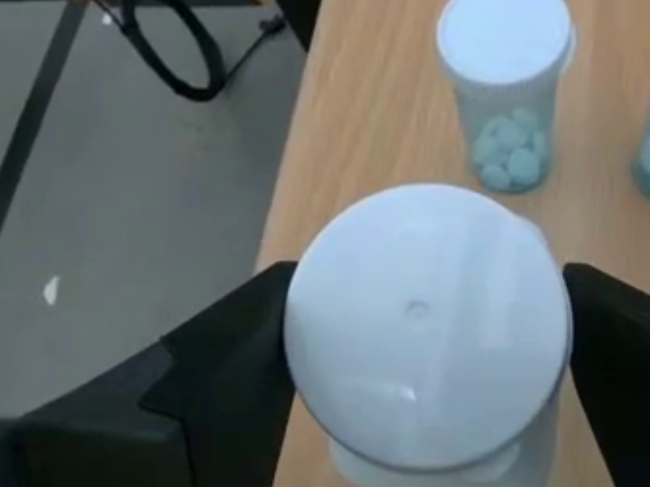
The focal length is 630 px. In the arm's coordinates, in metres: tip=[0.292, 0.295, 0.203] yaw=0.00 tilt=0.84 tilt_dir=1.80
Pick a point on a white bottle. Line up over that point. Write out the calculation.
White bottle: pixel (427, 330)
Spot straight below the gripper: (431, 301)
Error right in the image ≈ 0.003 m
Error up in the image ≈ -0.011 m
Image right, in the arm's axes = (cos(yaw), sin(yaw)) = (cos(0.00), sin(0.00)) = (1.000, 0.000)
Image up, in the arm's axes = (-sin(yaw), cos(yaw)) = (0.000, 1.000)
Move = error right × image right + error up × image up = 0.003 × (1.000, 0.000) + (-0.011) × (0.000, 1.000) = (0.003, -0.011) m
Target = tip + move = (0.292, 0.295) + (0.003, -0.011) = (0.295, 0.284) m
Length of the move = √(0.003² + (-0.011)²) = 0.011 m
Lined up already (within 0.02 m)? 0.011 < 0.02, so yes
